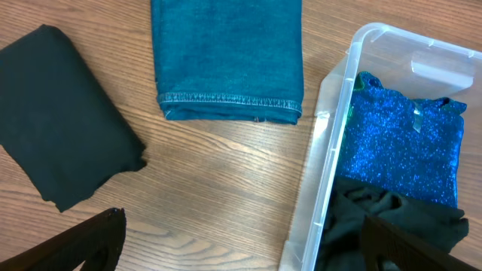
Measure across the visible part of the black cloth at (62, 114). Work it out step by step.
Real size ≈ 14.8 cm
Edge pixels: (8, 153), (101, 87)
Size in the image = √((101 - 8)² + (153 - 87)²) = 114 px
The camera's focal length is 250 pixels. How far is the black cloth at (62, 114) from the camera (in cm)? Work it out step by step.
Distance = focal length · real size / size in the image = 250 · 14.8 / 114 = 32.5 cm
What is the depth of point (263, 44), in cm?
34.4
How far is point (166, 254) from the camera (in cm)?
36.9
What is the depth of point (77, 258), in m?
0.07
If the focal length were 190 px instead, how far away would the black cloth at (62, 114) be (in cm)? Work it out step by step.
Distance = focal length · real size / size in the image = 190 · 14.8 / 114 = 24.7 cm
